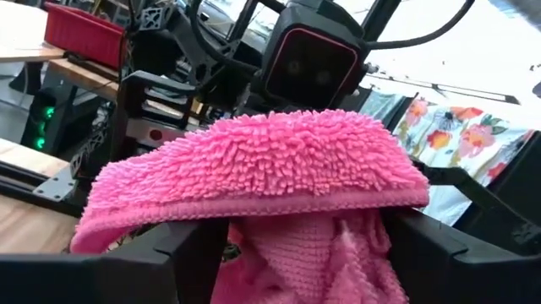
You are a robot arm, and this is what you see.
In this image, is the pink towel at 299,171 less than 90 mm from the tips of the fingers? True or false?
True.
